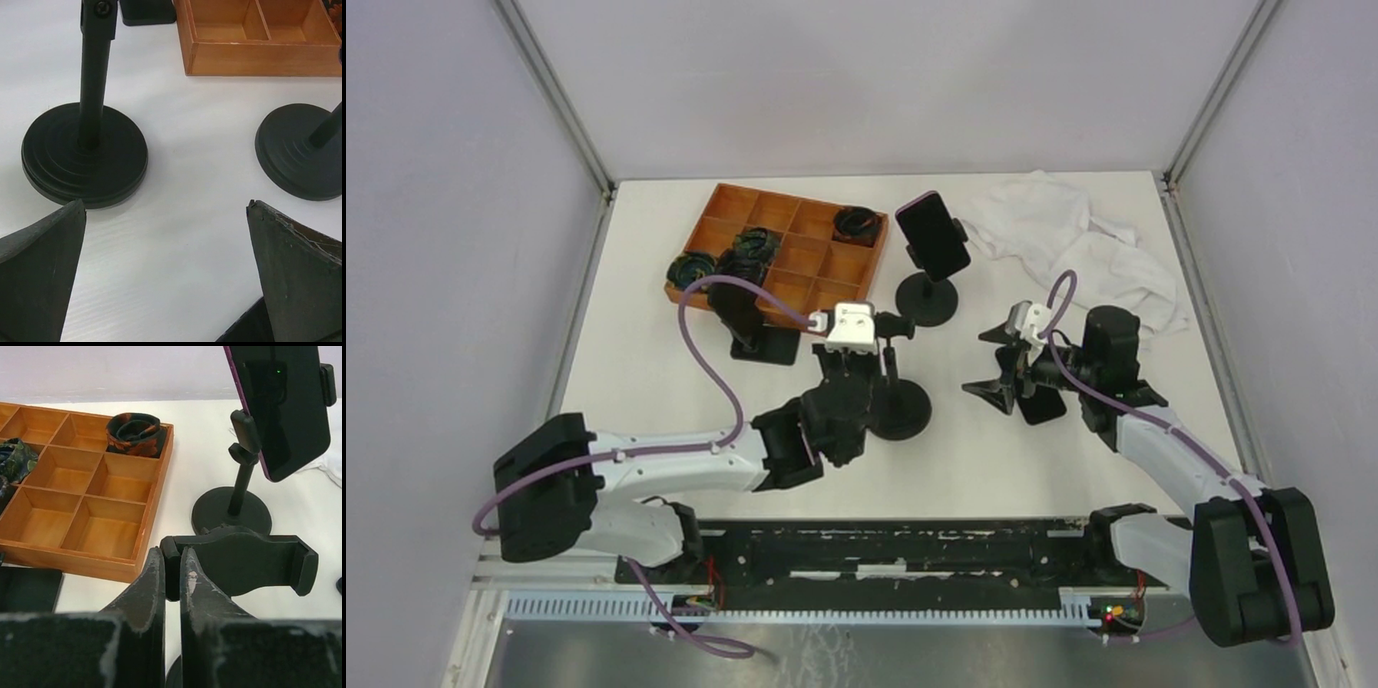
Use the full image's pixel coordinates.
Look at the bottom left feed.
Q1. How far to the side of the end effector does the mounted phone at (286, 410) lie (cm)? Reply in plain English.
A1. Lining my fingers up with the mounted phone at (286, 410) takes a sideways move of 9.1 cm to the right.

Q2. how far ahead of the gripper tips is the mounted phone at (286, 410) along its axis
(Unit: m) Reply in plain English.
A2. The mounted phone at (286, 410) lies ahead of the gripper tips, along the gripper axis, by 0.147 m.

